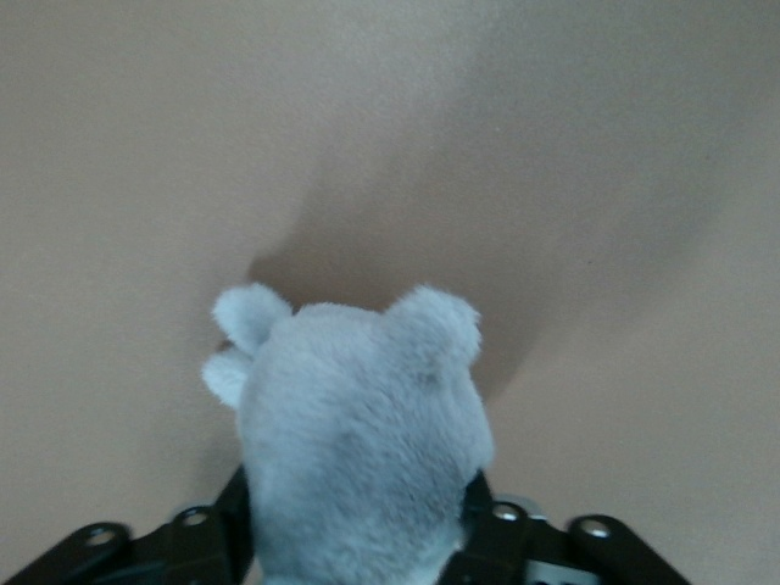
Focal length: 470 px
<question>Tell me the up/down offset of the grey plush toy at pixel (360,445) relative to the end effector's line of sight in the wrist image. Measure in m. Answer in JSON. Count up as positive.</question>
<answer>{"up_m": 0.028}</answer>
